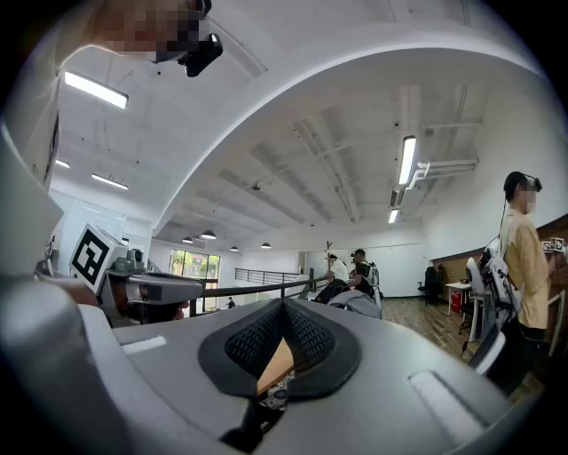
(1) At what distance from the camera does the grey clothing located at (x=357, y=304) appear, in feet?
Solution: 1.5ft.
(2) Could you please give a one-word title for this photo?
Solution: Workspace
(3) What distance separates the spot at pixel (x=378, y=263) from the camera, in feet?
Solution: 16.2ft.
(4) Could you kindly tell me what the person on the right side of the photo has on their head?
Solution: A black headset is on the head of the person on the right.
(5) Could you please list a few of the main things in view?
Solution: People, ceiling lights, chairs, a black railing, a gripper
